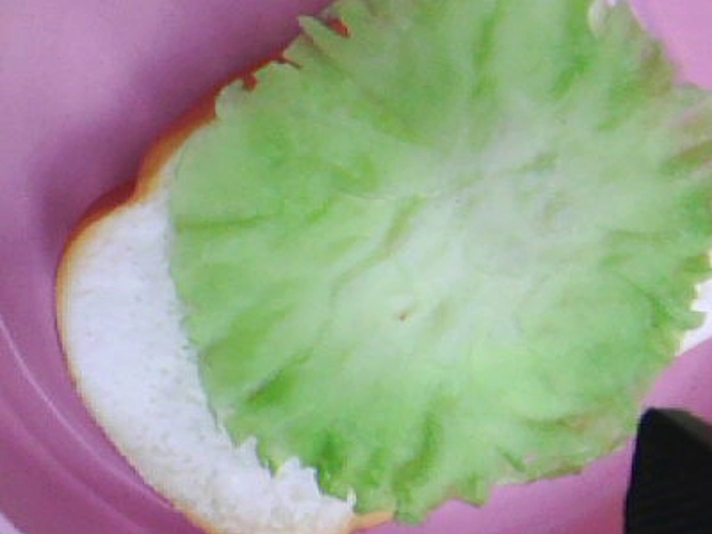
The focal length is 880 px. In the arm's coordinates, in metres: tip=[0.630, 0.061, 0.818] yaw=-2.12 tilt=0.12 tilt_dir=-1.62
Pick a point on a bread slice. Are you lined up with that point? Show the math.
Bread slice: pixel (132, 360)
Where the gripper would land: (245, 317)
Error right in the image ≈ -0.023 m
Error up in the image ≈ -0.009 m
Image right, in the arm's axes = (cos(yaw), sin(yaw)) = (cos(-2.12), sin(-2.12)) = (-0.522, -0.853)
Image up, in the arm's axes = (-sin(yaw), cos(yaw)) = (0.853, -0.522)
Move = error right × image right + error up × image up = -0.023 × (-0.522, -0.853) + (-0.009) × (0.853, -0.522) = (0.004, 0.024) m
Target = tip + move = (0.630, 0.061) + (0.004, 0.024) = (0.634, 0.085) m
Length of the move = √(0.004² + 0.024²) = 0.024 m
Lined up (within 0.02 m)? 0.024 ≥ 0.02, so no
